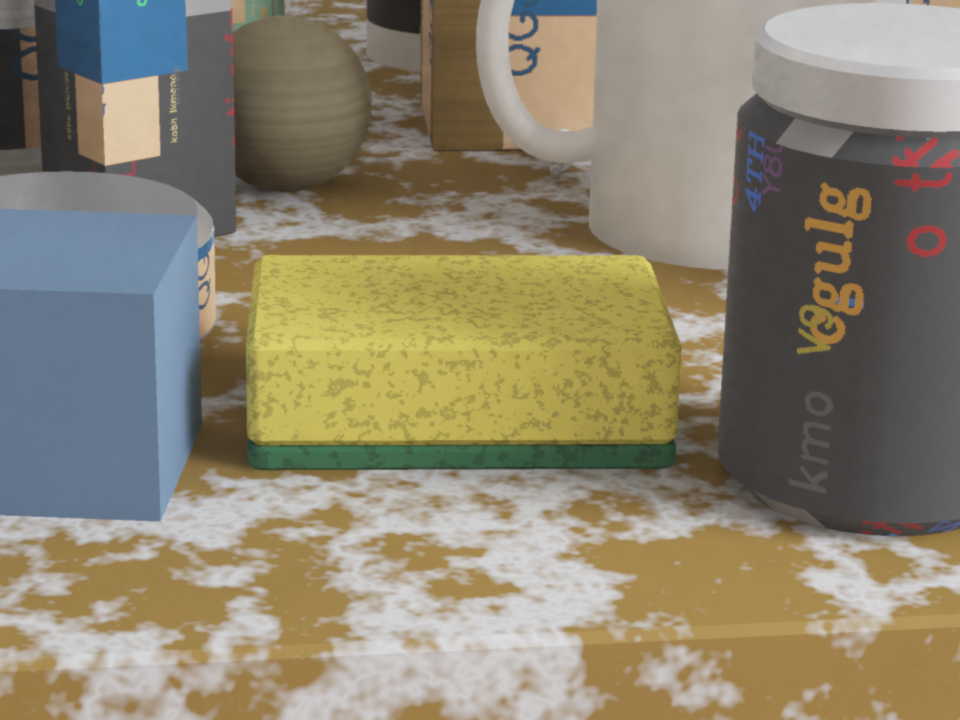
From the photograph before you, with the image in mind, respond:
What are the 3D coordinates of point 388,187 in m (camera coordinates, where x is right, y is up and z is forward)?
(-0.030, 0.057, 0.778)

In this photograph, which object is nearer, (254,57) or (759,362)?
(759,362)

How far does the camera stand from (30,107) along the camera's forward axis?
754 millimetres

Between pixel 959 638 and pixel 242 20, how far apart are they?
1.362ft

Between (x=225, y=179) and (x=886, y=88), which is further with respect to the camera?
(x=225, y=179)

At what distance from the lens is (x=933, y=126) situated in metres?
0.49

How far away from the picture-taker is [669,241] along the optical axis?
27.78 inches

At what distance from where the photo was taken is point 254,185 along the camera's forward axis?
2.500ft

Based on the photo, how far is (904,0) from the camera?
2.567ft

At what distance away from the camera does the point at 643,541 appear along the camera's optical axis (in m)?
0.52

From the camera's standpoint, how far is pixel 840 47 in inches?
19.92

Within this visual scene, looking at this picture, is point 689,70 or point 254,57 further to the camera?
point 254,57

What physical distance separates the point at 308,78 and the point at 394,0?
19.3cm

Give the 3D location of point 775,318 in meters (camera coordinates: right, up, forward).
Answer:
(0.065, 0.009, 0.519)

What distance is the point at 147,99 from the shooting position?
69.3 centimetres

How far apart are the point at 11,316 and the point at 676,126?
0.25m

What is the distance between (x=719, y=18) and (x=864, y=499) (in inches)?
8.04
